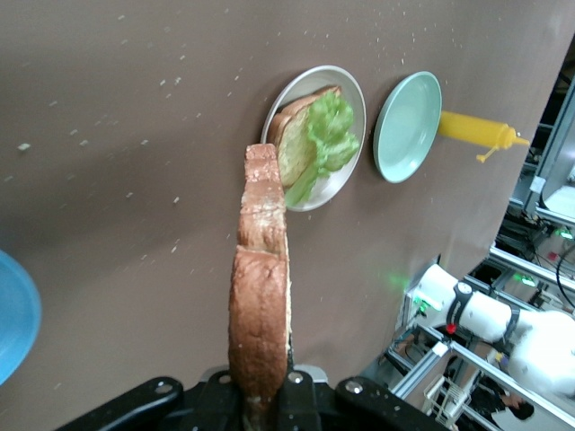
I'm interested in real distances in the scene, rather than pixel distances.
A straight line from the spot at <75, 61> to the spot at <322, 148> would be 11.1 inches long.
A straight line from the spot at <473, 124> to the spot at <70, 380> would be 29.8 inches long.
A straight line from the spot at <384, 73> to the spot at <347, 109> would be 5.6 inches long.
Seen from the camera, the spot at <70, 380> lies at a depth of 15.4 inches.
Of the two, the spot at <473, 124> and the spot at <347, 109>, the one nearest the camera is the spot at <347, 109>.
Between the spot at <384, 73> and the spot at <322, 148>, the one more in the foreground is the spot at <322, 148>.
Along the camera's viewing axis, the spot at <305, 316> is 27.0 inches out.
